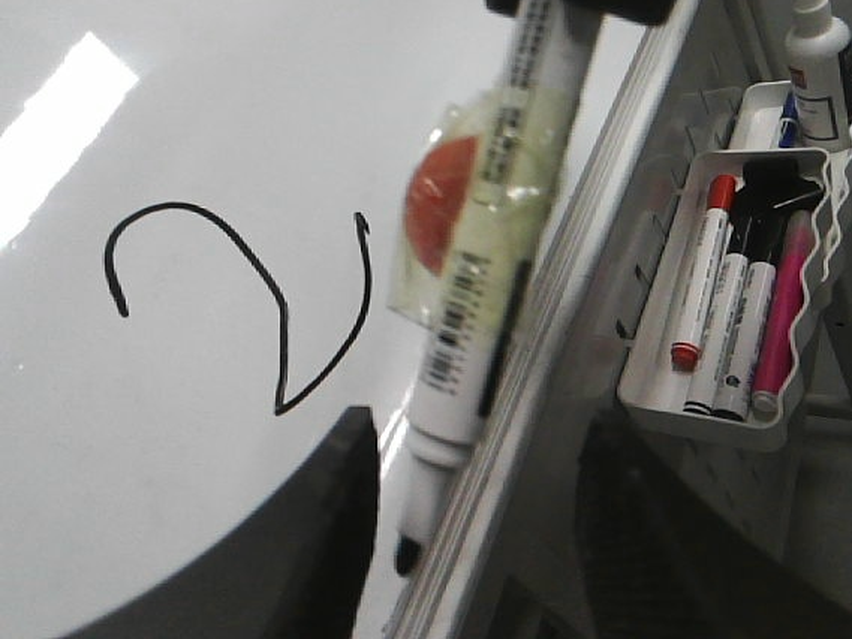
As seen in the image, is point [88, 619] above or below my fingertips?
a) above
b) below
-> b
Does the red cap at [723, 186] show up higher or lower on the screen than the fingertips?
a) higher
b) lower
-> a
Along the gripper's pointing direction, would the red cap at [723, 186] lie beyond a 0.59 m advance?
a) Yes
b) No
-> b
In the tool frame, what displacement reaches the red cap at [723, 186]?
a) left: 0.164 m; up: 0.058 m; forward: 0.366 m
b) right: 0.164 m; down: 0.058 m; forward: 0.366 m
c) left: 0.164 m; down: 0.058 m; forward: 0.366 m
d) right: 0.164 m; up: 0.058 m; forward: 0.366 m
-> b
